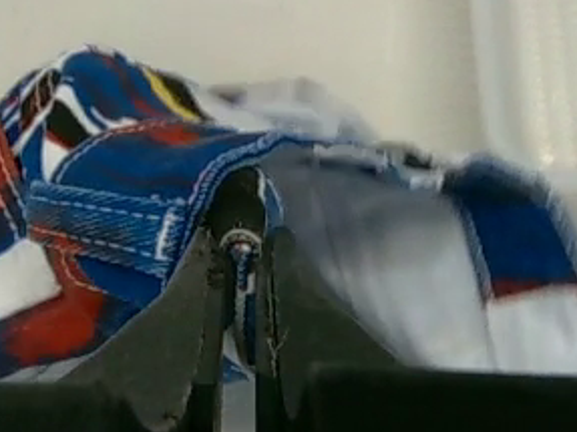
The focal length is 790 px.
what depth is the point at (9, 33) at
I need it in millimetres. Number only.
623

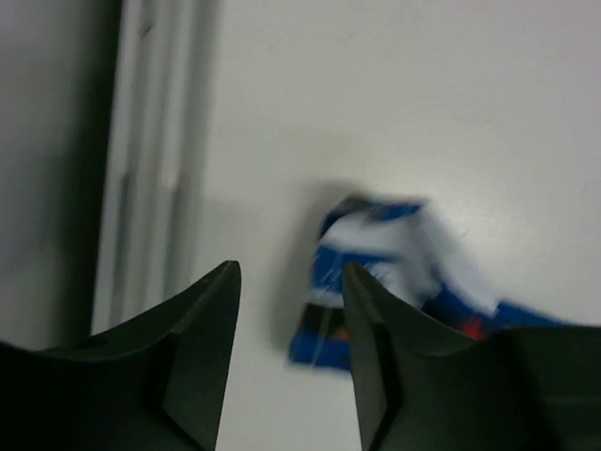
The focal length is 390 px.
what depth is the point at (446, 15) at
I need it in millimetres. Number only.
238

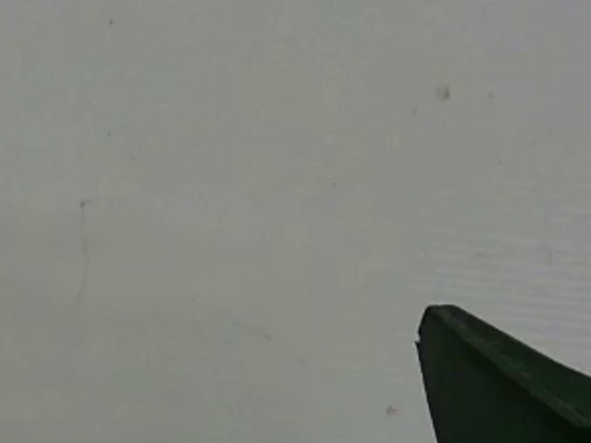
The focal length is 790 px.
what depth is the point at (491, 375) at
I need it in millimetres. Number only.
117

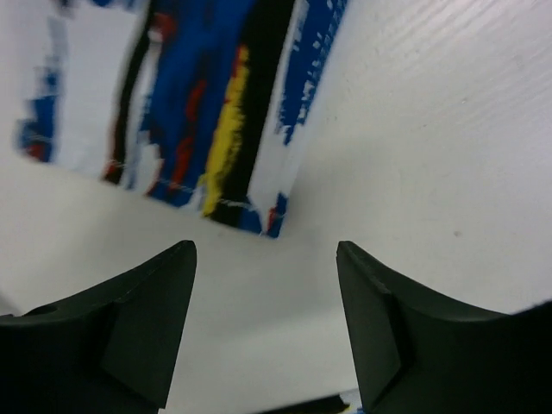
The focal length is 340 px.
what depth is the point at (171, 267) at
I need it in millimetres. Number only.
119

